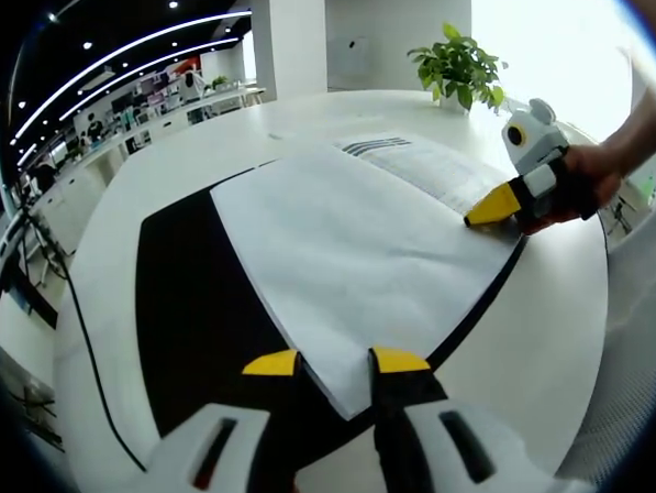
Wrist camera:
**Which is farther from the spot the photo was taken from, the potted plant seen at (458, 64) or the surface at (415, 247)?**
the potted plant seen at (458, 64)

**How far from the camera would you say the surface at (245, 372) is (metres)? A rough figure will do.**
0.09 metres

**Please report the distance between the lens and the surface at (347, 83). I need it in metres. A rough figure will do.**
2.81 metres

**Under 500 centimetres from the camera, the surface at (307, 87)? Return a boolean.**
true

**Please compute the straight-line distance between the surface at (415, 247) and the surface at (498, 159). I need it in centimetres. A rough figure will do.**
35 centimetres

